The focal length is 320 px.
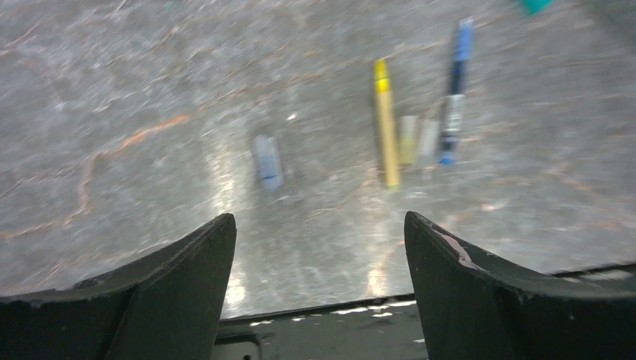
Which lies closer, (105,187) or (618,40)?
(105,187)

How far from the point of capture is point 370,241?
0.275m

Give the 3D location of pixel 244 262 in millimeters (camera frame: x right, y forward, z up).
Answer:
(-64, 264, -67)

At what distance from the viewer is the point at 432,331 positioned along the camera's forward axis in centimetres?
11.0

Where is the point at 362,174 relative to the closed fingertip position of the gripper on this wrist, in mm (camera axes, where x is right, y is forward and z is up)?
(35, 119, 24)

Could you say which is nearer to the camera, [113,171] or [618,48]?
[113,171]

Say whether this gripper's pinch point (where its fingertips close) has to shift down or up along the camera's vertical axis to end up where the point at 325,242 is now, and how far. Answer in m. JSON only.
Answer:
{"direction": "down", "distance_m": 0.033}

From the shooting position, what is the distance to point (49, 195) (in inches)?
9.41

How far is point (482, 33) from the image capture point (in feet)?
0.883

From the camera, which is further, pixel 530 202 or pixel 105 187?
pixel 530 202

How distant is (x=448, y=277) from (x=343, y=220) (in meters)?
0.176

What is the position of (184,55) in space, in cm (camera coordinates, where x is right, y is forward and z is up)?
(-10.3, 24.1, 9.4)

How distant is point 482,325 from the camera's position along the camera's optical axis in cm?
7.5

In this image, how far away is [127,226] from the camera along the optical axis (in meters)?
0.249

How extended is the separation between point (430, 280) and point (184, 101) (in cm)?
21.6

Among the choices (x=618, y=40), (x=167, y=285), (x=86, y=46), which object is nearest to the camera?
(x=167, y=285)

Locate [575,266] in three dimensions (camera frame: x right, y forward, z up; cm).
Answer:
(24.0, 30.5, -8.1)

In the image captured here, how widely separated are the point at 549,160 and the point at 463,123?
0.300ft

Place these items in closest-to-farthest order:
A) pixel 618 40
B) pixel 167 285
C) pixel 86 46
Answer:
pixel 167 285 < pixel 86 46 < pixel 618 40

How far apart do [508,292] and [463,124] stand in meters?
0.237

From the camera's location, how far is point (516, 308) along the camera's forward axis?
62 millimetres

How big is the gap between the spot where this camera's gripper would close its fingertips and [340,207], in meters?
0.121

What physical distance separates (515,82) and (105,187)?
34.5 centimetres

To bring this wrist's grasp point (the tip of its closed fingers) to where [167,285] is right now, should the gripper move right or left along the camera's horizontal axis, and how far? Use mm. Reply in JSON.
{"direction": "left", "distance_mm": 38}

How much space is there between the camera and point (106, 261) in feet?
0.819

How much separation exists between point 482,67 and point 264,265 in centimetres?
24.7

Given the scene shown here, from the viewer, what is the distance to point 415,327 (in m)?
0.289
